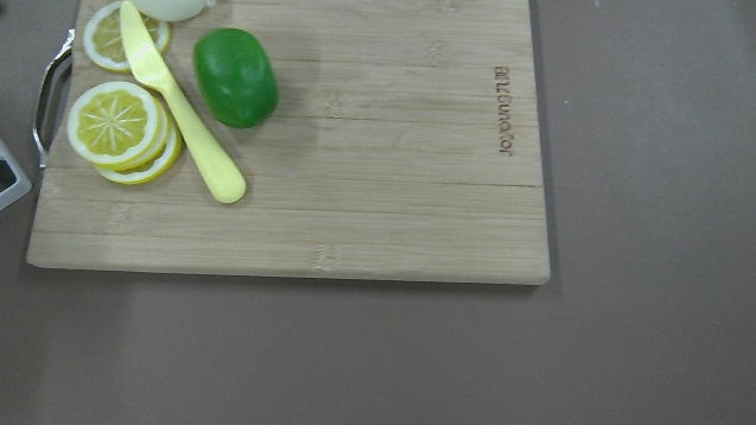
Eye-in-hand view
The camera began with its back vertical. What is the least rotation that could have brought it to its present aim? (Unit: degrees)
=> 72
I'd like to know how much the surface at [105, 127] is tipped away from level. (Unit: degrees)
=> 2
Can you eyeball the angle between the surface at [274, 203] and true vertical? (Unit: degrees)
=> 89
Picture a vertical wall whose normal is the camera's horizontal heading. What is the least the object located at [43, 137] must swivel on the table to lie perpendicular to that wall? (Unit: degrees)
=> 4
